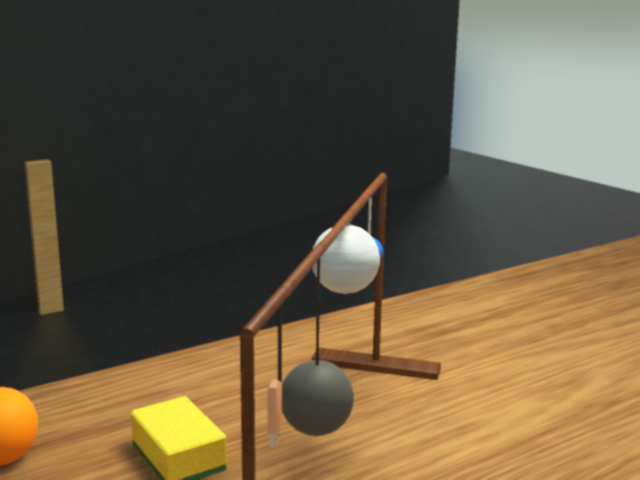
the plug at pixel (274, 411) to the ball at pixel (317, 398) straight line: 105 mm
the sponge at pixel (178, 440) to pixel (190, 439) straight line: 11 mm
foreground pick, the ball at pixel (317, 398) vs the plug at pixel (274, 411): The plug
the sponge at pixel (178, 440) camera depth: 794 mm
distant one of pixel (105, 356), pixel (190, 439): Pixel (105, 356)
